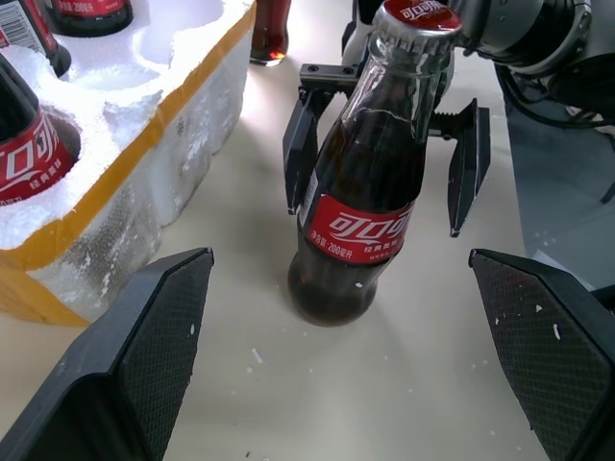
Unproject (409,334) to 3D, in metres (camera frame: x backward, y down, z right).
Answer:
(-0.235, 0.064, 0.064)

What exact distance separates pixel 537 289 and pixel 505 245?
240 millimetres

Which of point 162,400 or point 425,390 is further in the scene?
point 425,390

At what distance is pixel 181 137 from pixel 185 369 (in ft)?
0.554

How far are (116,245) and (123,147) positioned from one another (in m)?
0.051

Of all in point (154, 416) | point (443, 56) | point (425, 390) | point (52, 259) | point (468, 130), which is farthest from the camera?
point (425, 390)

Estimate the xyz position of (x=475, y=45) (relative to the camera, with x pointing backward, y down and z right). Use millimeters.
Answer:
(-266, -132, 119)

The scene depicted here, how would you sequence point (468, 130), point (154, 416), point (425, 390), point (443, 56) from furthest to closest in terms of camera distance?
point (425, 390) → point (468, 130) → point (443, 56) → point (154, 416)

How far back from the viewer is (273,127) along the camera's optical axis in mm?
333

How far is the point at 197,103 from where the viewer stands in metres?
0.226

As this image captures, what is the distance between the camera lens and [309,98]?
0.645 ft

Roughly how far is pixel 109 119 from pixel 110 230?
0.051 meters

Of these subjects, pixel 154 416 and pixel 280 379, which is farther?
pixel 280 379

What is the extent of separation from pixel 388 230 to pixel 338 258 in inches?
1.04

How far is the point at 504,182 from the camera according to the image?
0.331 meters

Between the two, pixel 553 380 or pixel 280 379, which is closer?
pixel 553 380

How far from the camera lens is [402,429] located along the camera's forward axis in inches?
7.96

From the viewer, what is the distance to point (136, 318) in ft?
0.210

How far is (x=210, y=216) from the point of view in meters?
0.266

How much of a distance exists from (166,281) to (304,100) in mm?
147

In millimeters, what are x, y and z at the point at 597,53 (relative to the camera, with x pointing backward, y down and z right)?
(-266, -127, 206)

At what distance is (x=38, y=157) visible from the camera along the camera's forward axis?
0.147 meters

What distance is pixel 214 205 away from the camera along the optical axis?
0.273 m
